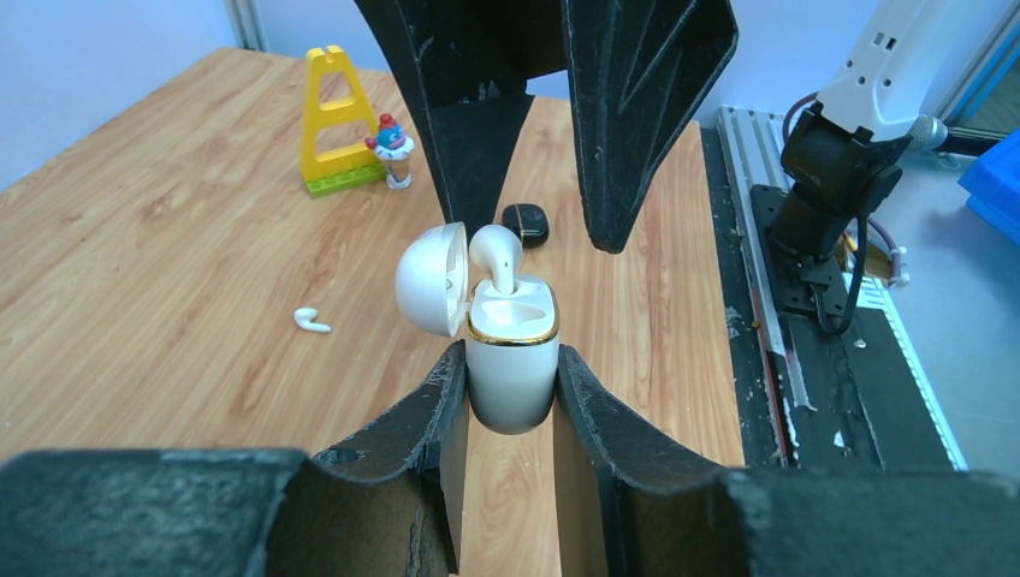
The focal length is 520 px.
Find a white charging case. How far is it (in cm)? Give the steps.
Position in the image: (511, 321)
Edges: (427, 232), (550, 404)
Size in the image = √((550 − 427)² + (404 − 232)²) = 211 px
Real size ≈ 4.9 cm
Depth = focal length × real size / size in the image = 520 × 4.9 / 211 = 12.1 cm
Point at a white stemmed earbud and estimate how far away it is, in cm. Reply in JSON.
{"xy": [306, 313], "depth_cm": 42.3}
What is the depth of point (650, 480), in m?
0.06
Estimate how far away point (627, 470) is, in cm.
7.0
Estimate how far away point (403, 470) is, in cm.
6.3
